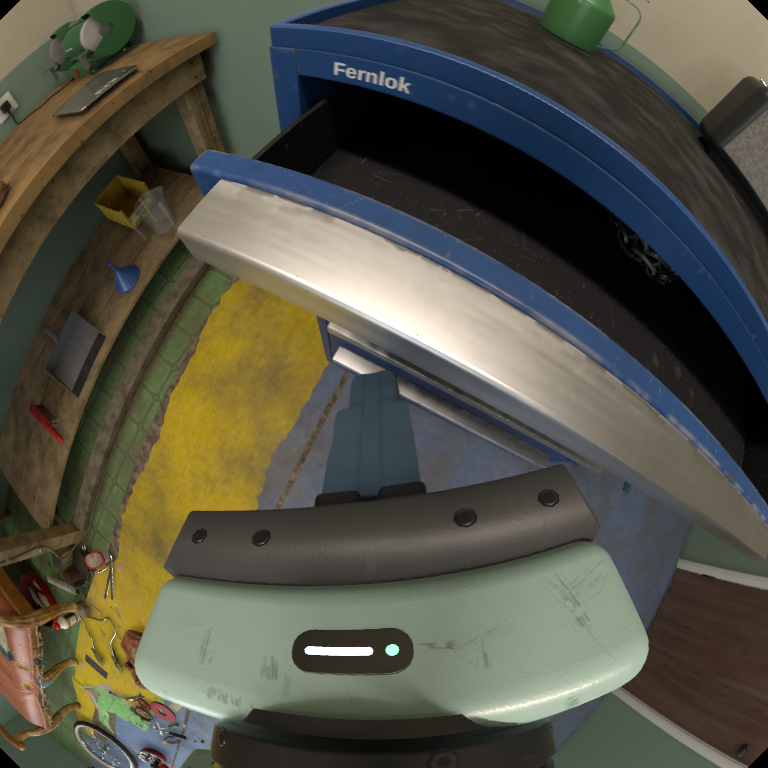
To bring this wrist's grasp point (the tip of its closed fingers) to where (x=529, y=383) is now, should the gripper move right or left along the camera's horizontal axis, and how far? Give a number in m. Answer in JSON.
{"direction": "right", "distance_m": 0.058}

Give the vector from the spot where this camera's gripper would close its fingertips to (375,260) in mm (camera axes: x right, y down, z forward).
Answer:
(0, -53, -39)

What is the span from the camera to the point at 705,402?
0.22m

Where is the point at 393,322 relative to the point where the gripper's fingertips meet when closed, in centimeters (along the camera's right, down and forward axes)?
(0.6, -2.8, -4.3)

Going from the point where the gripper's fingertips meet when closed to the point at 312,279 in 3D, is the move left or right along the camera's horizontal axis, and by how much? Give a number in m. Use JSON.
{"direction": "left", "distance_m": 0.023}

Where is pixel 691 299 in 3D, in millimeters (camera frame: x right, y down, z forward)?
(367, -101, 245)

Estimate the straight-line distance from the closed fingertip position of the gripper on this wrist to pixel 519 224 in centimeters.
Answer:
18.8

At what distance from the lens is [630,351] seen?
0.21 metres

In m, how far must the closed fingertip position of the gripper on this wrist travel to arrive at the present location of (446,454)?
0.94

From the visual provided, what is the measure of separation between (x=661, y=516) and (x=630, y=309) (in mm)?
1679

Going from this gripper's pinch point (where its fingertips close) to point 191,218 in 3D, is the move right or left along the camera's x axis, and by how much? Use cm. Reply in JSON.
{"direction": "left", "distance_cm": 8.2}

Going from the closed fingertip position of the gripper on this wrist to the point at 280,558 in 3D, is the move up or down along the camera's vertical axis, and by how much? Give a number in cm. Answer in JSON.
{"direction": "down", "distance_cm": 2.8}

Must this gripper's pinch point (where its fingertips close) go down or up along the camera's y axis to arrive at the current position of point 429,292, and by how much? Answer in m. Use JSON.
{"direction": "up", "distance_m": 0.040}

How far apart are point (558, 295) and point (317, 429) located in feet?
2.93

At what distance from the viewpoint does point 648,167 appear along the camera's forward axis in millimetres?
117

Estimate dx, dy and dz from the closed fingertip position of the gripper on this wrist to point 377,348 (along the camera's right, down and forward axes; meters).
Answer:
(-0.007, -0.062, 0.343)

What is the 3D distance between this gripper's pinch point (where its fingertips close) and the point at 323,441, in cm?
88.7

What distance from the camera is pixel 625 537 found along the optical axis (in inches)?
41.83

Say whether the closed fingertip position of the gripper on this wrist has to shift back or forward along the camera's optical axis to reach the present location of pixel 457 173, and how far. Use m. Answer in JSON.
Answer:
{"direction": "forward", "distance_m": 0.069}

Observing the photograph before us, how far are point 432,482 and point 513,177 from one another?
0.94 meters
